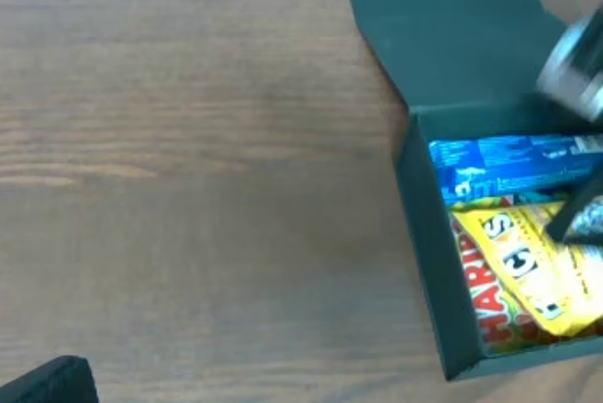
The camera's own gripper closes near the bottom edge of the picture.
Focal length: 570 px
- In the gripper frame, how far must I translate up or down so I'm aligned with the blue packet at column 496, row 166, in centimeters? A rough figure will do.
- 11 centimeters down.
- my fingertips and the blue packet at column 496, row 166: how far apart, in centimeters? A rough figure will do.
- 37 centimeters.
